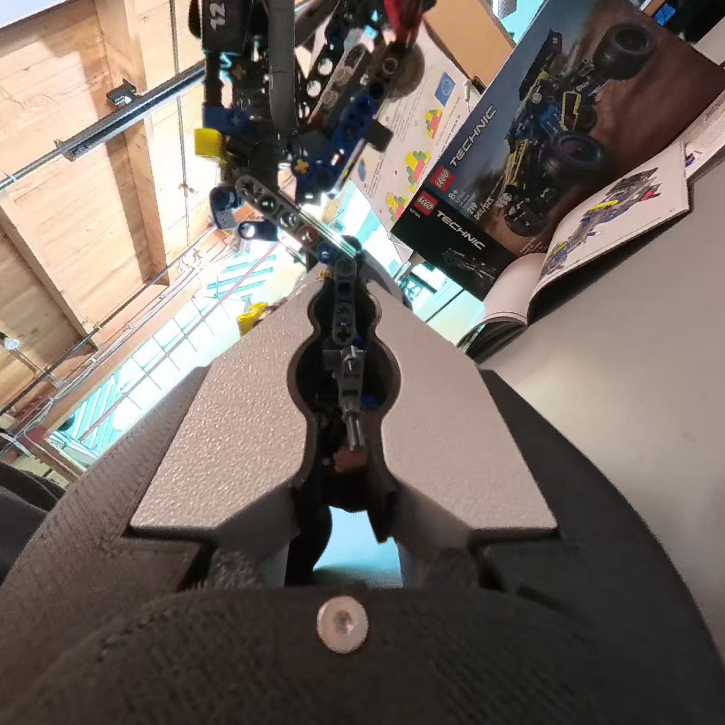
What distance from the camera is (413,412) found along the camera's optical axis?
0.085 metres

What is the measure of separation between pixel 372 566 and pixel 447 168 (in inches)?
13.43

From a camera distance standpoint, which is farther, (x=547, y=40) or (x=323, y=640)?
(x=547, y=40)

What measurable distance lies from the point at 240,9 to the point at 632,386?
0.199 meters

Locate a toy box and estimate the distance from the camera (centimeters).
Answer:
[563, 122], 34.1 centimeters

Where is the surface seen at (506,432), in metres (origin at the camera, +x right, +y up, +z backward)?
(0.026, -0.012, -0.082)

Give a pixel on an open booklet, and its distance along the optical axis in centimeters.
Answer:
(608,233), 28.9 centimeters

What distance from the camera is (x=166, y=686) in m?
0.047

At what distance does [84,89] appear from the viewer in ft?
9.507

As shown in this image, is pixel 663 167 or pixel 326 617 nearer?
pixel 326 617

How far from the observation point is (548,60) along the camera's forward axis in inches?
12.70

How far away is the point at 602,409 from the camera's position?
199 mm

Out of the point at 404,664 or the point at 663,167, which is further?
the point at 663,167

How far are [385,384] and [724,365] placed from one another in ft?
0.437

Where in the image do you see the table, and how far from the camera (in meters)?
(691, 366), 0.169 meters

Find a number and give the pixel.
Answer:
[217,14]

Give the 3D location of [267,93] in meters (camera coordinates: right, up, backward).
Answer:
(-0.029, 0.081, -0.121)

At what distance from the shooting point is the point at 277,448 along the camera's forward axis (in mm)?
77

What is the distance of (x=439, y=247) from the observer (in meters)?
0.451

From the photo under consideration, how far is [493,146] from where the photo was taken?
0.372 m

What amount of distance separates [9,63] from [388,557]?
3580mm
